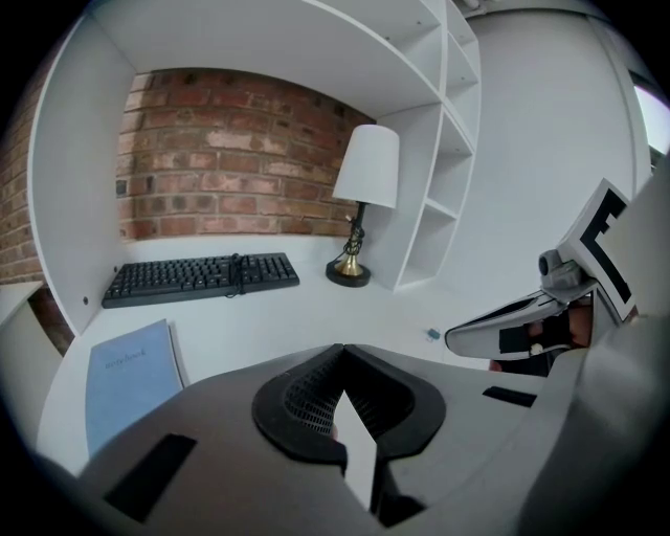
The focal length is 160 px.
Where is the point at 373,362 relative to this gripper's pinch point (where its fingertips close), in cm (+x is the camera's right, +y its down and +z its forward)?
(1.1, 0.0, -3.0)

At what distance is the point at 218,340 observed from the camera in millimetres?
184

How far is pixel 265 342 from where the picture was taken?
206 mm

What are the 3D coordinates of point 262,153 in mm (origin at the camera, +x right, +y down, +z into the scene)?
(-213, -313, 357)

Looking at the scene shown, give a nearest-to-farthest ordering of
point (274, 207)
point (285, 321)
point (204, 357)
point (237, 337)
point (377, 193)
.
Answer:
1. point (204, 357)
2. point (237, 337)
3. point (285, 321)
4. point (377, 193)
5. point (274, 207)

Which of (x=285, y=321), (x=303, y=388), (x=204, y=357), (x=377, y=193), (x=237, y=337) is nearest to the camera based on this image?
(x=303, y=388)

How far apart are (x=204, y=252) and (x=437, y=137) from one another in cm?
61.6

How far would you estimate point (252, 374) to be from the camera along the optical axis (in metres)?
0.060

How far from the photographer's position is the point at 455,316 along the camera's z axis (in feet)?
1.167

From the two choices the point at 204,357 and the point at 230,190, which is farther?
the point at 230,190

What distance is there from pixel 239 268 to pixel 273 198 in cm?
24.0

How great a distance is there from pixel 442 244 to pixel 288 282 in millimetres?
541

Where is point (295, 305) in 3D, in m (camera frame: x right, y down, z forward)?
(-0.085, 0.074, 0.295)

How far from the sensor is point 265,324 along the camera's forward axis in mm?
236

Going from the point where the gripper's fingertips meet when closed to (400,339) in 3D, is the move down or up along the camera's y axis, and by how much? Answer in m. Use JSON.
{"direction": "down", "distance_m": 0.079}

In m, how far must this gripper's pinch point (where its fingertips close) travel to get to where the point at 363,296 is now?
0.265

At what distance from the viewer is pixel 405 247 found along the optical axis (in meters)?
0.377

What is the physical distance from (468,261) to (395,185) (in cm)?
53.3

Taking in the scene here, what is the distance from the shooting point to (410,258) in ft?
2.102

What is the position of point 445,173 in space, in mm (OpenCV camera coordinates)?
(400, -355, 484)

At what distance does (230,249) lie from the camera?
360 millimetres

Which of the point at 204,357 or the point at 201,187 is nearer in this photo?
the point at 204,357

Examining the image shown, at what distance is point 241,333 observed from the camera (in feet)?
0.682

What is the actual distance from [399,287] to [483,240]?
1.589 feet

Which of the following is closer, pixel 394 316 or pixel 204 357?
pixel 204 357

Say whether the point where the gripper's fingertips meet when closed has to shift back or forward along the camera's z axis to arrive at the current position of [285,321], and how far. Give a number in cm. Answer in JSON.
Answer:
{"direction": "forward", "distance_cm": 14.2}
